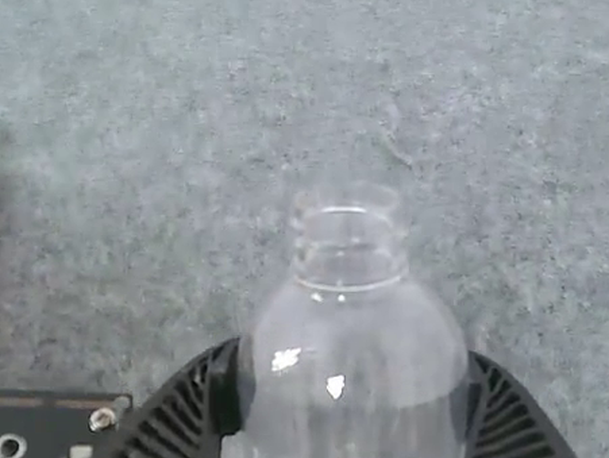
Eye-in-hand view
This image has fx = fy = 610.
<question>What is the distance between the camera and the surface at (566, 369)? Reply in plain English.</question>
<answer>25.4 cm or so.</answer>
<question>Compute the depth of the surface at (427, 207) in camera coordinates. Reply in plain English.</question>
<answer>I'd say 30.7 cm.</answer>
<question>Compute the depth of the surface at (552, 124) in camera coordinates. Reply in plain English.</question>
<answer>Close to 34.1 cm.</answer>
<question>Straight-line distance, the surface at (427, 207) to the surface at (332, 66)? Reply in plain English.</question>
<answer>I get 11.6 cm.</answer>
